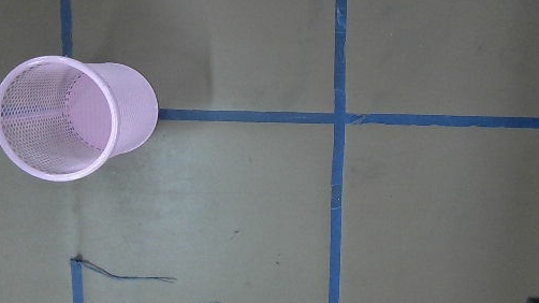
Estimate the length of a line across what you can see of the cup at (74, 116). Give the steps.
Actual span ~ 8.7 cm
Endpoints: (66, 180), (81, 62)
Span in the image = sqrt((81 - 66)**2 + (180 - 62)**2) = 119 px
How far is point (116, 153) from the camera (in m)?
0.396
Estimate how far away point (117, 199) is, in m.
0.467
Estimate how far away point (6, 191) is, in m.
0.466
